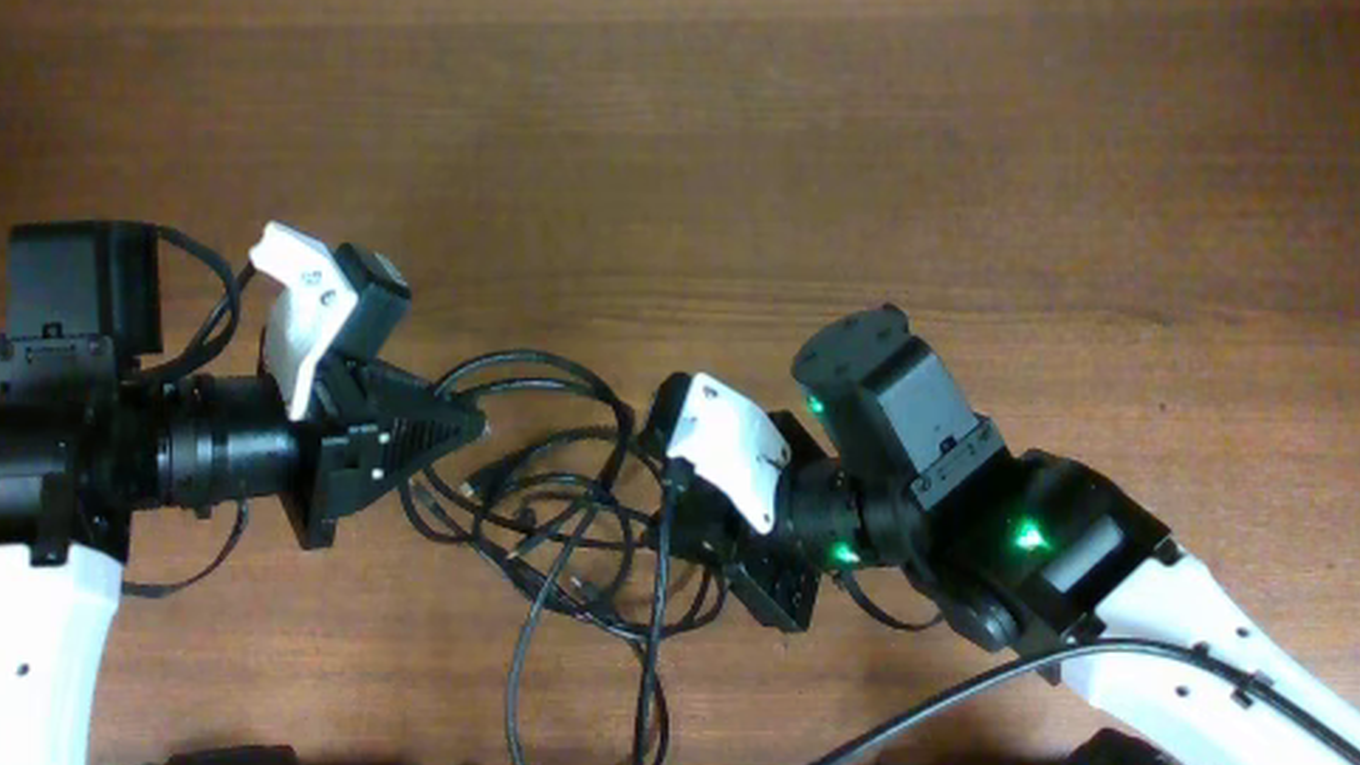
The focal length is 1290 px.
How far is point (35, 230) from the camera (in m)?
0.53
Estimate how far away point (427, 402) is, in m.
0.62
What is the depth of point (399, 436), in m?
0.64
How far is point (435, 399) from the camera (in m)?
0.62
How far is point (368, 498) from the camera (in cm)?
61.3
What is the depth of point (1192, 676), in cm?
48.4
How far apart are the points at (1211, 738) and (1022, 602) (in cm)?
8.0
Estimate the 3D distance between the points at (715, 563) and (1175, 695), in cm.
27.0
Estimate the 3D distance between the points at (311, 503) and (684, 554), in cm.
23.6
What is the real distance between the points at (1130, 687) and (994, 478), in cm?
11.0
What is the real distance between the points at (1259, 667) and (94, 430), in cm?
44.2
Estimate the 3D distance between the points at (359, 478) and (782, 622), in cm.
22.4
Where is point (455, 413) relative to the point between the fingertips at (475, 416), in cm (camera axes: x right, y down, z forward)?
-0.8, -0.3, -1.7
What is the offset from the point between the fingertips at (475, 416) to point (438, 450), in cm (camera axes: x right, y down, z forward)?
-1.7, 1.5, -1.3
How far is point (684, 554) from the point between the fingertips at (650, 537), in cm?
2.6
